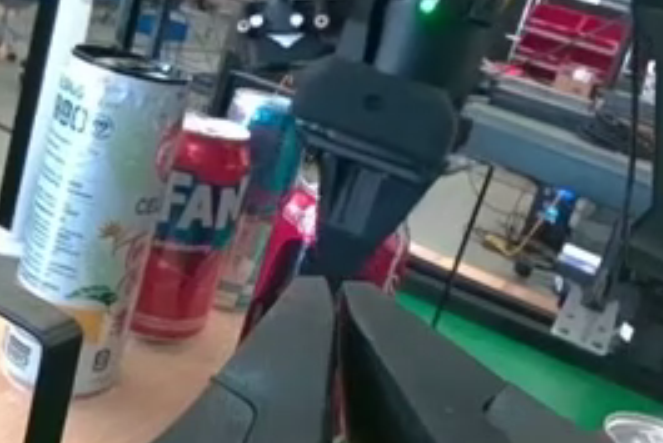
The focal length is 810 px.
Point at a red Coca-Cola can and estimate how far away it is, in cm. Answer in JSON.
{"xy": [196, 229], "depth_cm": 43.1}
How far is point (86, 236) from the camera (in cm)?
35.4
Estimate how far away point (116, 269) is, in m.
0.364
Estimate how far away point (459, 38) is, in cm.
35.5
